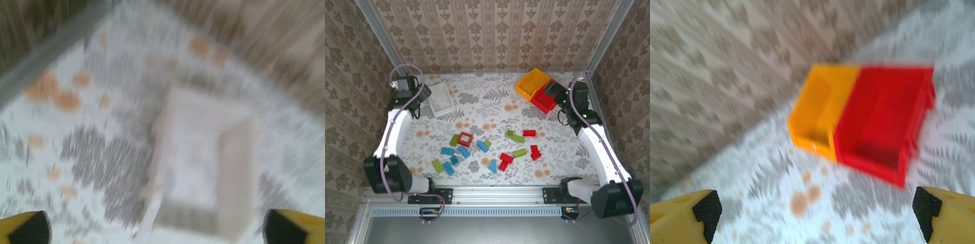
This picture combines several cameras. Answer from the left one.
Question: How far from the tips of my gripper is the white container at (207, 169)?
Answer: 27.1 centimetres

